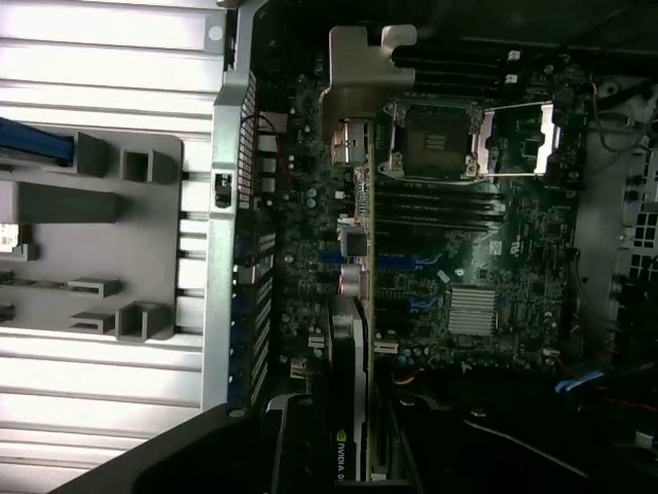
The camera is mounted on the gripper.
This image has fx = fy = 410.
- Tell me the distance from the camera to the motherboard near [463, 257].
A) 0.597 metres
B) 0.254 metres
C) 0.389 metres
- C
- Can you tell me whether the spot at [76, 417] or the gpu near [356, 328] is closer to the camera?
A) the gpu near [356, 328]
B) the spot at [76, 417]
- A
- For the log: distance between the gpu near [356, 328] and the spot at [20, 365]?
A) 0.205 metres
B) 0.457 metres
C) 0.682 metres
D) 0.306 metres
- B
